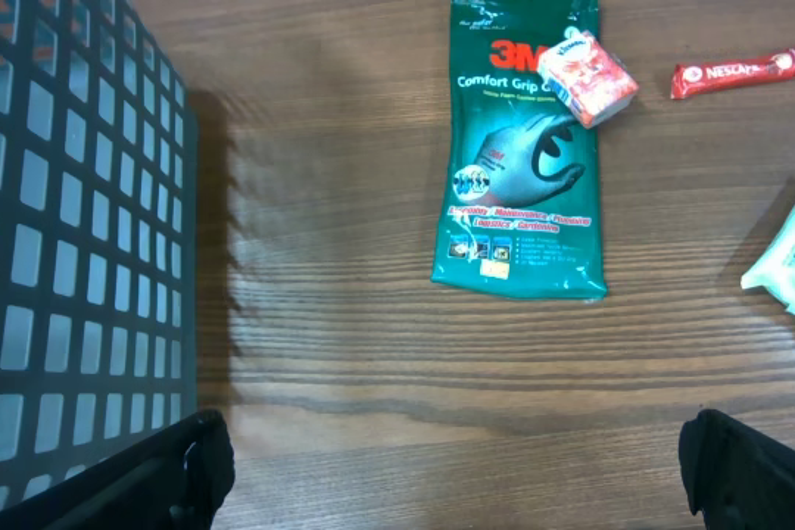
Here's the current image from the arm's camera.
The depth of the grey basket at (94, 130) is 26.4 cm.
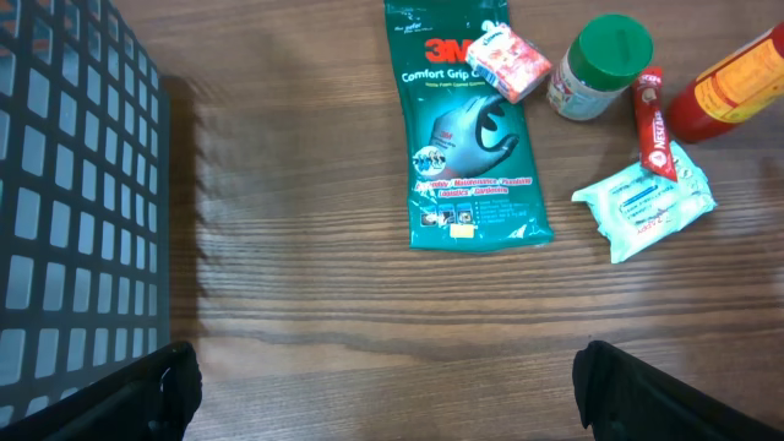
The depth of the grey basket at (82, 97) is 27.1 cm.
